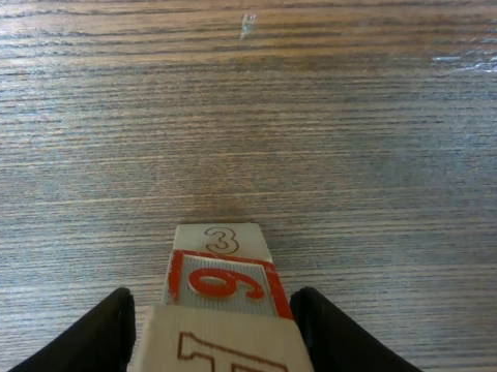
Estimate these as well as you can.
**How far is the pale wooden cube seen at (200, 340) laterally from where the fingertips are, in centimetres? Positive means right.**
-0.2

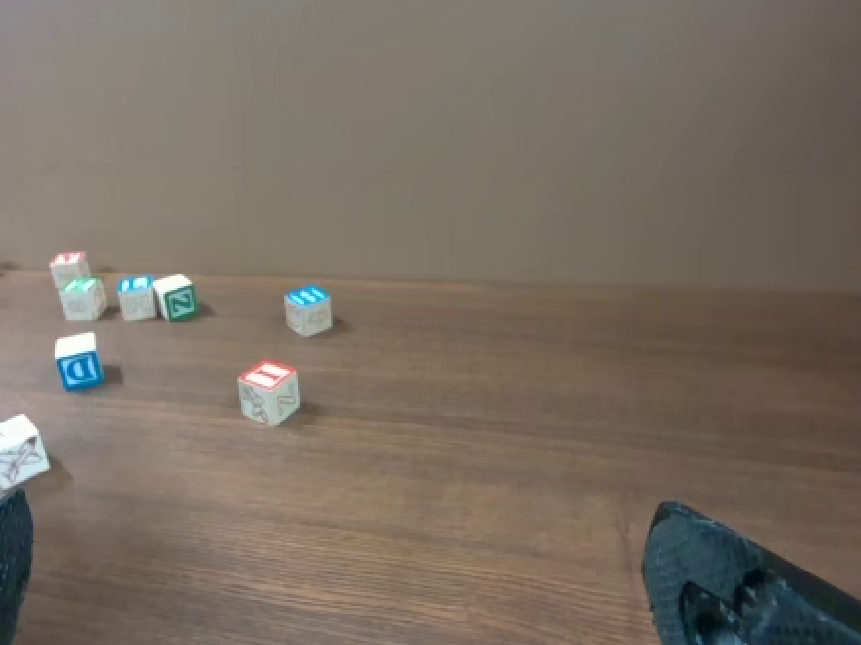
**How far is the pale cube seen at (269, 381) laterally from where the fingertips are, in centimetres? Count right as positive.**
-4.8

